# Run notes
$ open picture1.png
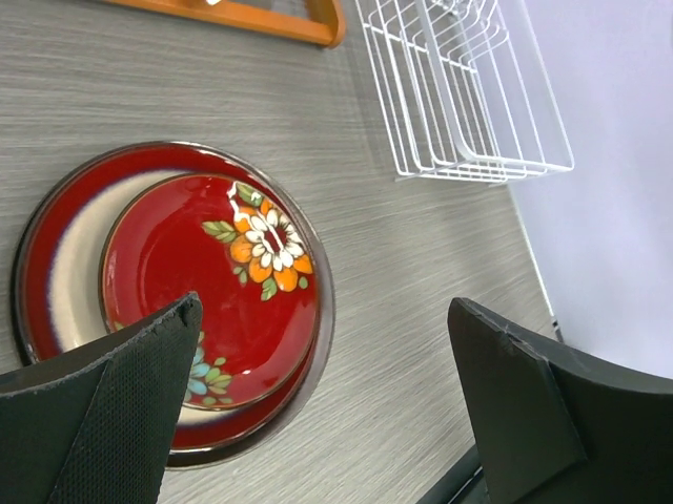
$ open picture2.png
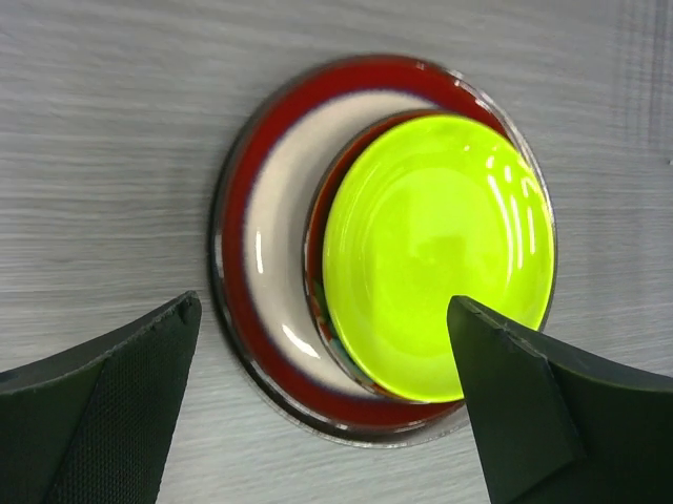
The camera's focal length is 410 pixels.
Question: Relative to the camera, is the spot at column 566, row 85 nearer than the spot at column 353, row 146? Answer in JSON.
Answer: {"value": false}

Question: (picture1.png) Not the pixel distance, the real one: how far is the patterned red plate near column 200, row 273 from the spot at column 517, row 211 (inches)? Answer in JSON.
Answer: {"value_in": 23.2}

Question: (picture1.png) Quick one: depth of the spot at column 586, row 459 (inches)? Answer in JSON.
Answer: {"value_in": 2.8}

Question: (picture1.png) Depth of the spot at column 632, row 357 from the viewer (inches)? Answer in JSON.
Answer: {"value_in": 27.4}

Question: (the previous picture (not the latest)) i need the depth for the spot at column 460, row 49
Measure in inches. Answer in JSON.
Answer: {"value_in": 27.8}

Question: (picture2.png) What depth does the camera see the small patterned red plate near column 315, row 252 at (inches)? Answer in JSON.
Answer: {"value_in": 7.5}

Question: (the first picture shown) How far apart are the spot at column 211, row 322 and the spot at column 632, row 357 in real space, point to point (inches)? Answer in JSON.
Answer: {"value_in": 28.8}

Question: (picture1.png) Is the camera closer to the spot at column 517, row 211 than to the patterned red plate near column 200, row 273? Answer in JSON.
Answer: {"value": false}

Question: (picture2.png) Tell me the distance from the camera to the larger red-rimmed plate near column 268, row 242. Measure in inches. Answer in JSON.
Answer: {"value_in": 8.1}

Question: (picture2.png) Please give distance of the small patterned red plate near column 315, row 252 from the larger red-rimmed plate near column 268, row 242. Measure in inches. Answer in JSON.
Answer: {"value_in": 1.2}

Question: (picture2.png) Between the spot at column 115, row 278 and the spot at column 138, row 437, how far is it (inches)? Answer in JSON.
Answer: {"value_in": 5.2}

